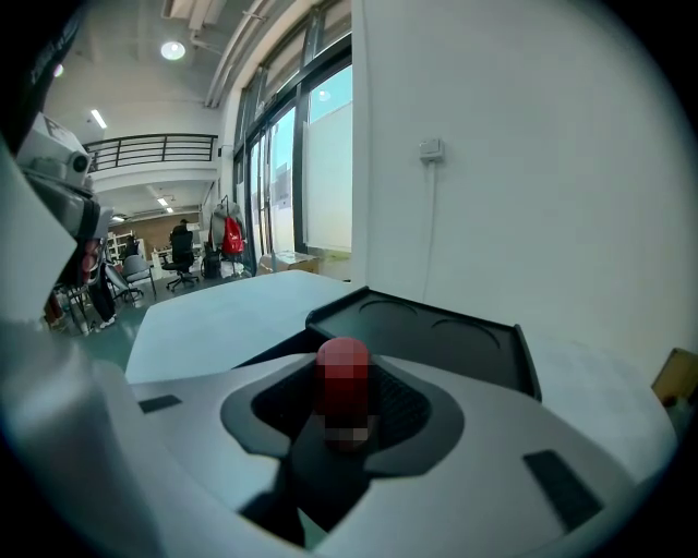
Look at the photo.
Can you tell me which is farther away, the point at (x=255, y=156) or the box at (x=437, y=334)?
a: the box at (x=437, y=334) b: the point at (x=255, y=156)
b
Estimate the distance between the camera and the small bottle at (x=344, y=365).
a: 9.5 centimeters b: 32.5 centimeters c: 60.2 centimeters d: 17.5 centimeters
a
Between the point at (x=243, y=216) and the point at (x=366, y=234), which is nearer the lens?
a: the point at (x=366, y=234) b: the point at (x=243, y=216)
a
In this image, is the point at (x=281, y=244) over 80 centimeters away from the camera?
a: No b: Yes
b
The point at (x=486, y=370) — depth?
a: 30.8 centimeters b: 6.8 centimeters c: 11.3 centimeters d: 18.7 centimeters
c
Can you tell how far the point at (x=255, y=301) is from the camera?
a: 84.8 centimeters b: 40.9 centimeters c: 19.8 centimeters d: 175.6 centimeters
b
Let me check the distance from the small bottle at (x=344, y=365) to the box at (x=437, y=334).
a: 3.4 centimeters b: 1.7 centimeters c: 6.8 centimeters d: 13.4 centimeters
d
